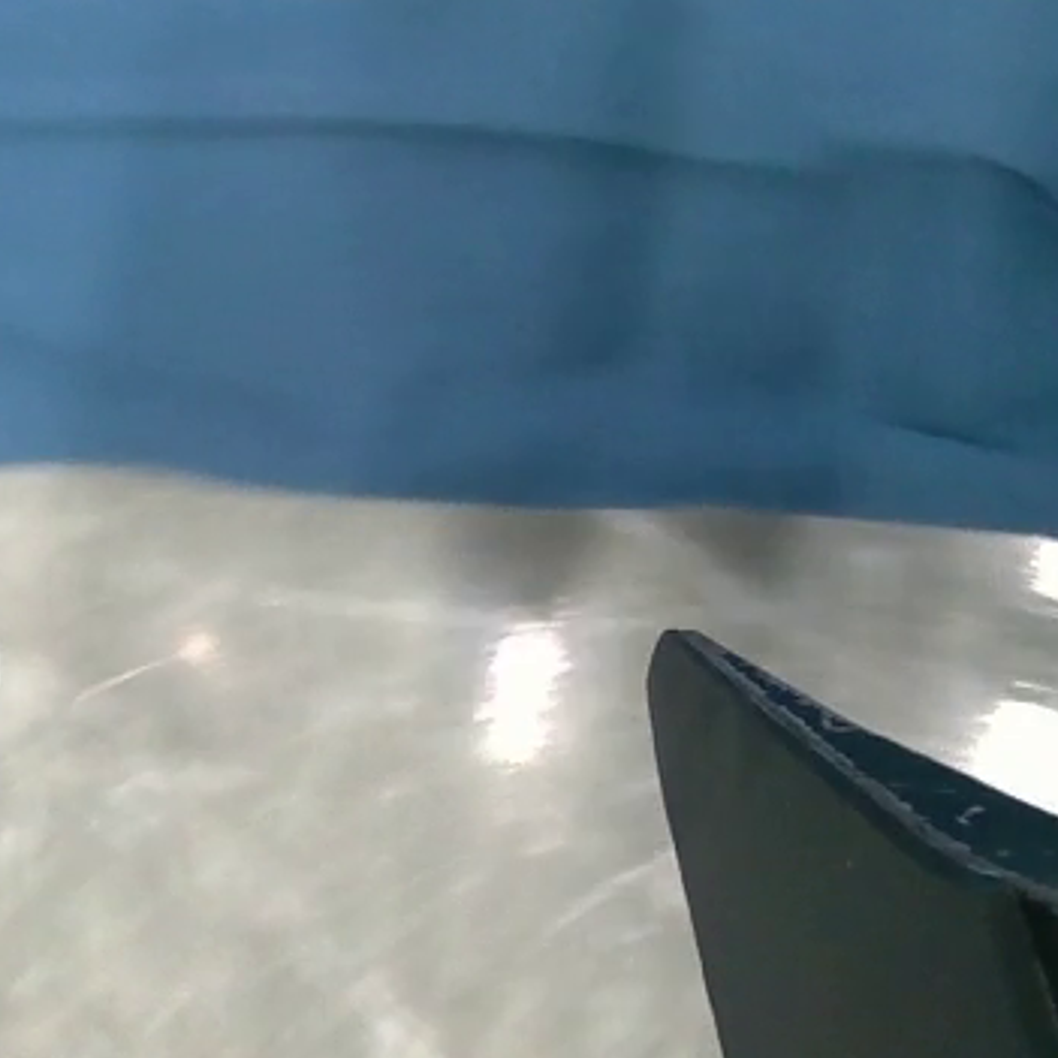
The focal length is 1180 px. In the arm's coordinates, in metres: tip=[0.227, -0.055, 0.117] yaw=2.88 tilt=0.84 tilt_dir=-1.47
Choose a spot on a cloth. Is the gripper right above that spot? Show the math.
Cloth: at (803, 149)
Where the gripper would land: (525, 550)
Offset right in the image ≈ 0.052 m
Offset up in the image ≈ 0.079 m
Image right, in the arm's axes = (cos(yaw), sin(yaw)) = (cos(2.88), sin(2.88)) = (-0.966, 0.259)
Image up, in the arm's axes = (-sin(yaw), cos(yaw)) = (-0.259, -0.966)
Move = offset right × image right + offset up × image up = 0.052 × (-0.966, 0.259) + 0.079 × (-0.259, -0.966) = (-0.071, -0.063) m
New position = tip + move = (0.227, -0.055) + (-0.071, -0.063) = (0.156, -0.118) m
Distance to move = √((-0.071)² + (-0.063)²) = 0.095 m
Lined up (within 0.02 m)? 0.095 ≥ 0.02, so no
